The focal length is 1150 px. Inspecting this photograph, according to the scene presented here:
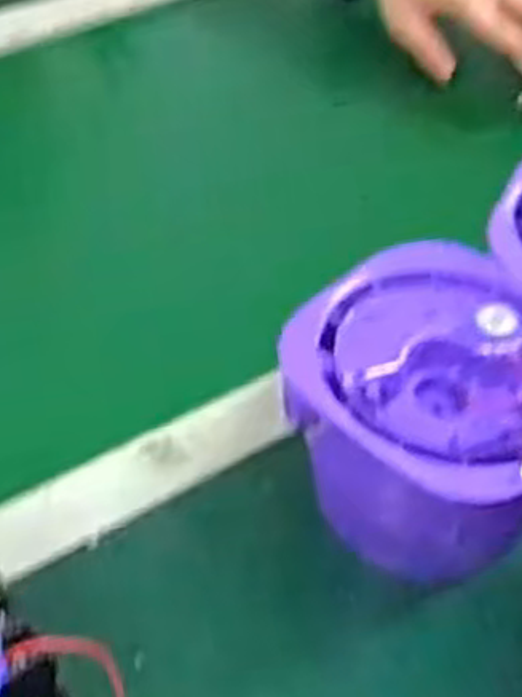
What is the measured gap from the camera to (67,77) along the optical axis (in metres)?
1.158

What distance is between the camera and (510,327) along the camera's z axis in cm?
57.4

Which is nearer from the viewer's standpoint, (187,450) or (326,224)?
(187,450)

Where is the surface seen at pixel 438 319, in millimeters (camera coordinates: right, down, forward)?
(87, -15, 574)

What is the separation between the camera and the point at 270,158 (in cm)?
104.6

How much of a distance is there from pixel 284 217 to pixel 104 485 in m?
0.471

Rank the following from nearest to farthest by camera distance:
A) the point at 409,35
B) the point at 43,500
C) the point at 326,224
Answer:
the point at 43,500 → the point at 409,35 → the point at 326,224

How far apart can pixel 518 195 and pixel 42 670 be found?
0.368 meters

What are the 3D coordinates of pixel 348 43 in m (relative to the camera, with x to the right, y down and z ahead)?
(0.078, -0.269, 0.997)

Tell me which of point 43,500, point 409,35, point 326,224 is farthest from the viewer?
point 326,224

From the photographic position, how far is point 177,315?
3.510 feet

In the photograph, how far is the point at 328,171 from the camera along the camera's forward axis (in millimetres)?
1007

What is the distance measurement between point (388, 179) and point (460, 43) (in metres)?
0.131

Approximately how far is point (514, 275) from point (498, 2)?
14.41 inches

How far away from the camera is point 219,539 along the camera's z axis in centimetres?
60.5

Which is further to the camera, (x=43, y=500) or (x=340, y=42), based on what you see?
(x=340, y=42)

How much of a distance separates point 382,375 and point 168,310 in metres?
0.540

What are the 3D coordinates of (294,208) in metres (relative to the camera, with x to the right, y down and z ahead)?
(0.030, -0.126, 1.023)

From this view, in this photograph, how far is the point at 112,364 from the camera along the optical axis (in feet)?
3.562

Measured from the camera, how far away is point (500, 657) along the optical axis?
0.542m

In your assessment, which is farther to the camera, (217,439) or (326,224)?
(326,224)

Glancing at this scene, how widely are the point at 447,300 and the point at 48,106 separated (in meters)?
0.693

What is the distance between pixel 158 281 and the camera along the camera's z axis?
108.8cm
